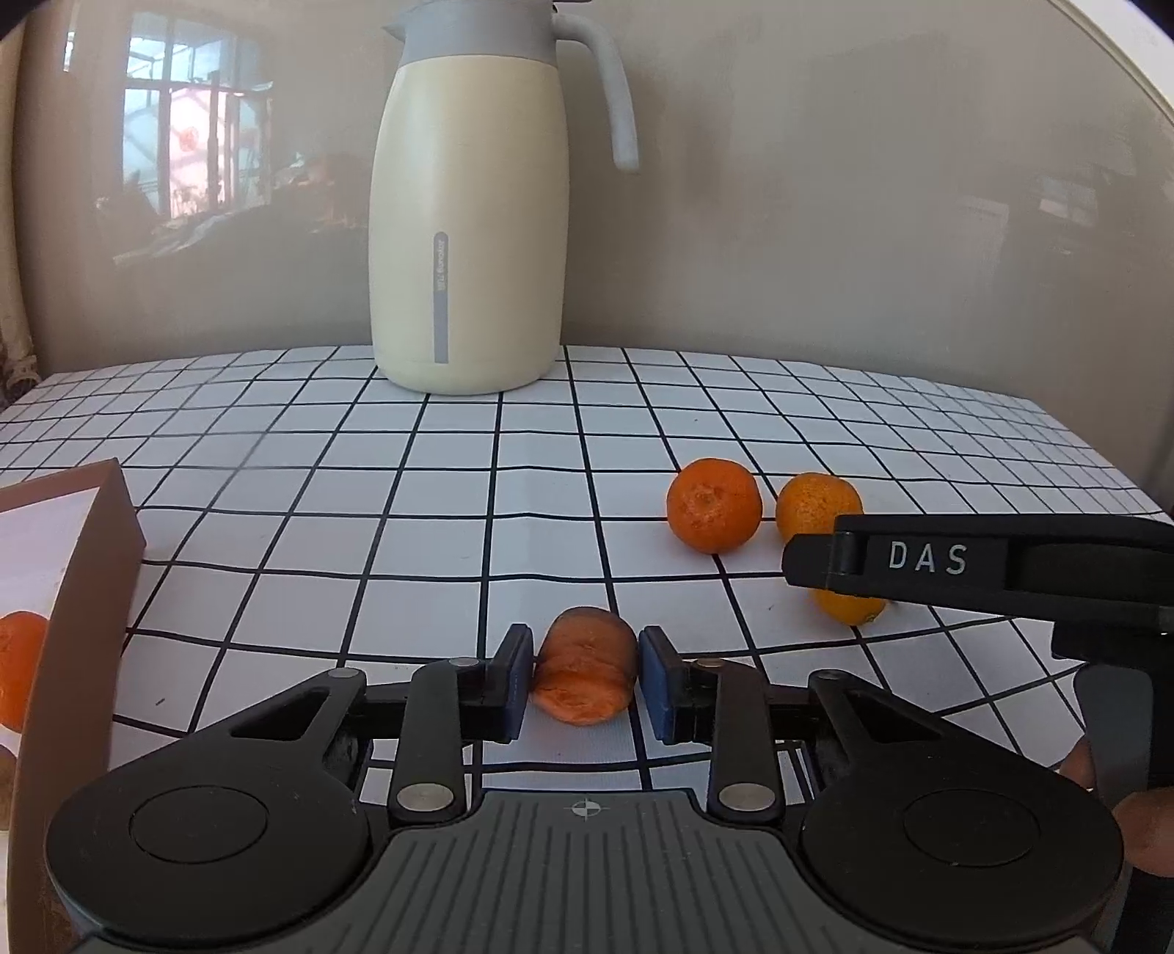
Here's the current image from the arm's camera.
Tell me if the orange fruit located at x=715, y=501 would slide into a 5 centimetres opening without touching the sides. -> Yes.
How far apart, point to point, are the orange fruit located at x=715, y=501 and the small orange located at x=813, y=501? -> 44 millimetres.
